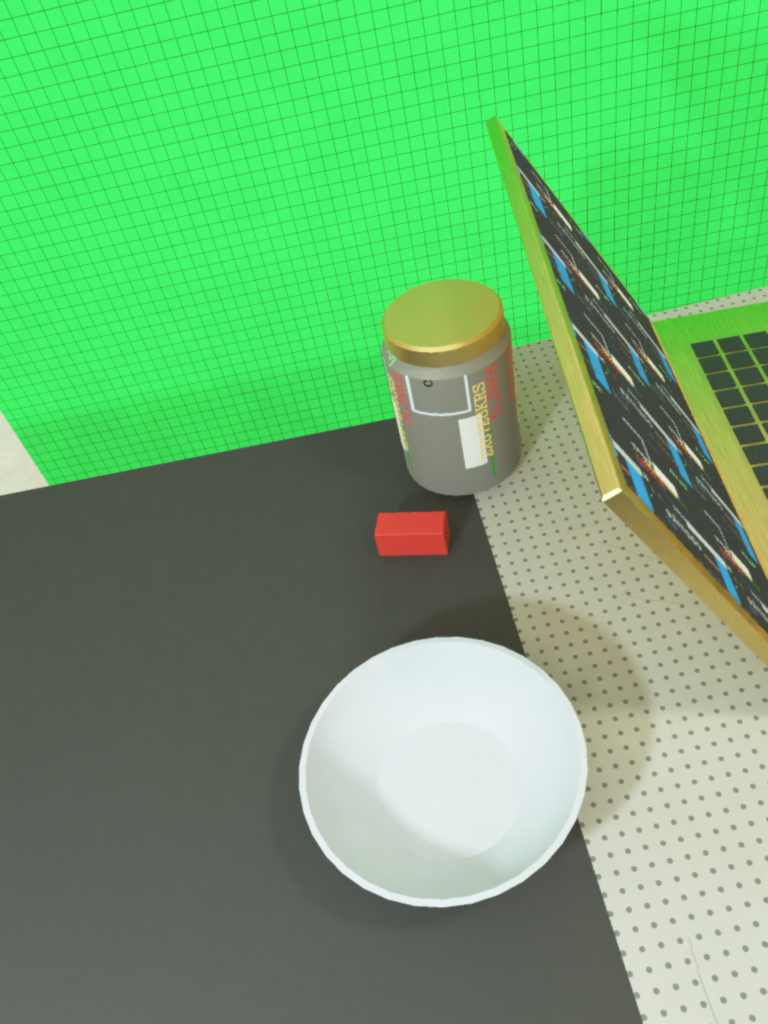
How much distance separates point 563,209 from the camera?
22.80 inches

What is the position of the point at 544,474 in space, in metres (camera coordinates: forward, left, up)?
(0.592, -0.110, 0.026)

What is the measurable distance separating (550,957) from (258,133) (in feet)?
2.512

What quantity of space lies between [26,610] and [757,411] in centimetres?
51.2

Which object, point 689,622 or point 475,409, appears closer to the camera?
point 689,622

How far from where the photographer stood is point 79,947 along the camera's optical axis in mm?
429

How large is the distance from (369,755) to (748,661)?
0.211 metres

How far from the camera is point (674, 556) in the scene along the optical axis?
343 millimetres

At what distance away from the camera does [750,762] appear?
43.1cm

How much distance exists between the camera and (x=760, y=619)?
0.401m

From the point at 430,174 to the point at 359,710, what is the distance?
63.3 cm

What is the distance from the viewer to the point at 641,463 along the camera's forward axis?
36.4 centimetres

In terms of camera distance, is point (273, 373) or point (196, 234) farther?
point (273, 373)

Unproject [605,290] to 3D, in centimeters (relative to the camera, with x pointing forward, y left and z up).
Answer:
(54.4, -13.9, 13.9)

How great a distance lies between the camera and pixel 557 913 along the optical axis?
40.0 cm

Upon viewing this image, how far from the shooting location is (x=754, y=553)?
48.8 cm

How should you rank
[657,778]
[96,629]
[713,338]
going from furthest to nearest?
[713,338] > [96,629] > [657,778]
